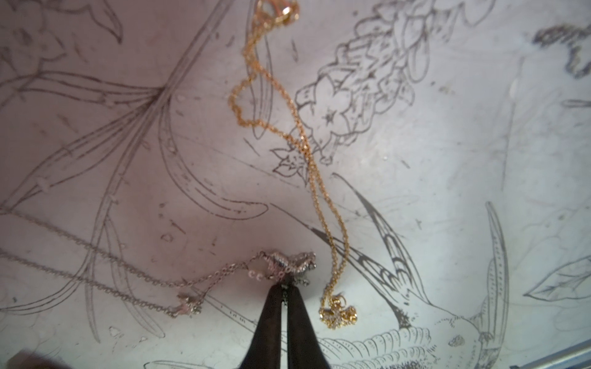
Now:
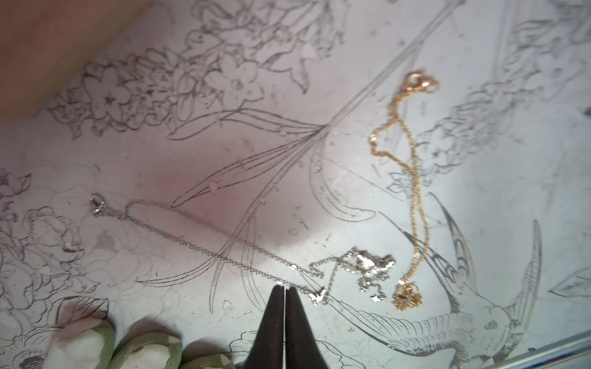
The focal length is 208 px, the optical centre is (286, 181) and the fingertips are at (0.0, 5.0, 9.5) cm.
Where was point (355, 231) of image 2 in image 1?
[247, 231]
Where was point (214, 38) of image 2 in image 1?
out of view
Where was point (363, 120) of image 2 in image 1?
[214, 75]
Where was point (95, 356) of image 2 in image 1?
out of view
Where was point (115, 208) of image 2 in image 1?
out of view
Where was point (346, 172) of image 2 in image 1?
[212, 153]
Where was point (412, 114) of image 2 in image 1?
[280, 61]
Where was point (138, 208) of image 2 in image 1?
out of view
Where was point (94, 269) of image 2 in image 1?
out of view
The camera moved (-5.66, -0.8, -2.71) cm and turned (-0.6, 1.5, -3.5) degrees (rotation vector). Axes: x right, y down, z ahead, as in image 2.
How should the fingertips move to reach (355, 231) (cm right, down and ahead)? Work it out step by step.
Same point in image 1: (247, 231)
Lens distortion: small
Without the rotation = (247, 231) rotated by (0.6, -1.5, 3.5) degrees = (239, 226)
Shift in x = 239 - 355 = -116 px
Pixels from centre = 239 - 286 = -47 px
Depth = (focal length · move right - pixels from centre · move ahead) / shift = (208 · (-5.66) - (-47) · (-2.71)) / (-116) = (-1177.28 - 127.37) / (-116) = -1304.65 / (-116) = 11.2 cm
Right of the camera = (x - centre x) · depth / focal length = (355 - 286) · 11.2 / 208 = 3.7 cm
Down from the camera = (y - centre y) · depth / focal length = (231 - 181) · 11.2 / 208 = 2.7 cm
Offset = (right, down, depth) - fingertips = (3.7, 2.7, 11.2) - (0.0, 5.0, 9.5) = (3.7, -2.3, 1.7) cm
If I closed now, would that point be between the fingertips? no
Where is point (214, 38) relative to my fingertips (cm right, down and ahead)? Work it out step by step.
Same point in image 1: out of view, so can't triangulate
Depth ≈ 8.0 cm
Right of the camera ≈ -2.7 cm
Down from the camera ≈ -5.1 cm
Offset = (right, down, depth) - fingertips = (-2.7, -5.1, 8.0) - (0.0, 5.0, 9.5) = (-2.7, -10.1, -1.5) cm
If I closed now, would that point be between the fingertips? no
